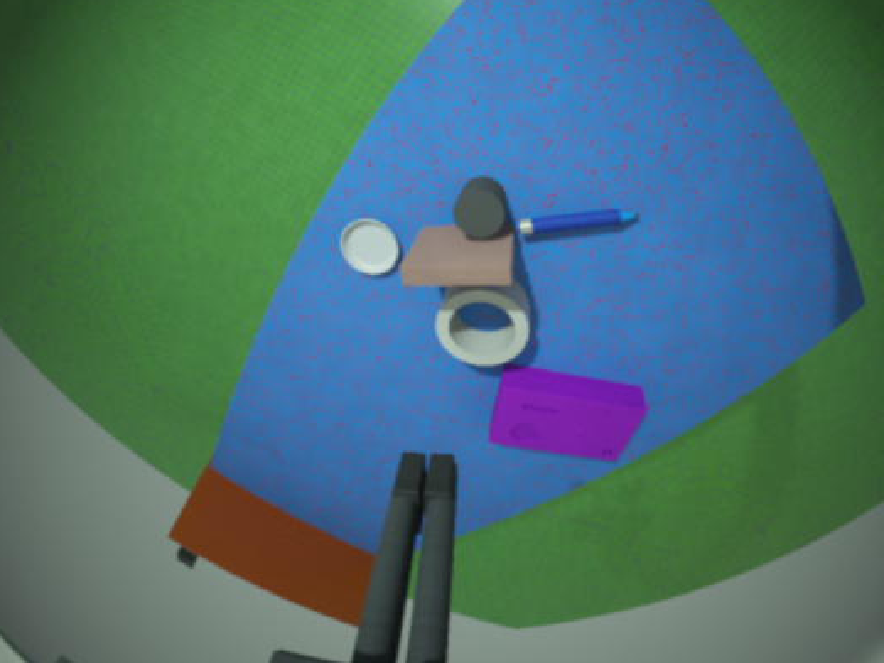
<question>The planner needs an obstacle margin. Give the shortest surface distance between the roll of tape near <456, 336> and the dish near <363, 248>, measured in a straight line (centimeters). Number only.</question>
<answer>6.9</answer>
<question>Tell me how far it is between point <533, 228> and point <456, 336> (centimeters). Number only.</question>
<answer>15.8</answer>
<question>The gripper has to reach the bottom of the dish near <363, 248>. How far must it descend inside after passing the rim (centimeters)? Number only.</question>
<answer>0.8</answer>
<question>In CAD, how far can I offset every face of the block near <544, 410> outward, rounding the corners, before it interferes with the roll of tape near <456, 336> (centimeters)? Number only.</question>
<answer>3.9</answer>
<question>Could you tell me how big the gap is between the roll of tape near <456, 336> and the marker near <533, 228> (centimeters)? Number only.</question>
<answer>5.6</answer>
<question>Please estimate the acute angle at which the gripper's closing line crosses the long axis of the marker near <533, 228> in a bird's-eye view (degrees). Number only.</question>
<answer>15</answer>
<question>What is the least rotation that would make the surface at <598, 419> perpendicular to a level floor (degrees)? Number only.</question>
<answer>89</answer>
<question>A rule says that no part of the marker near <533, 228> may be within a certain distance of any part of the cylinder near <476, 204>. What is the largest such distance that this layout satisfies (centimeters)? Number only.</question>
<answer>2.0</answer>
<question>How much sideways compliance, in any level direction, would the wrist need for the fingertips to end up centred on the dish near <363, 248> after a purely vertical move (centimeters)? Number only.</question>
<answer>17.0</answer>
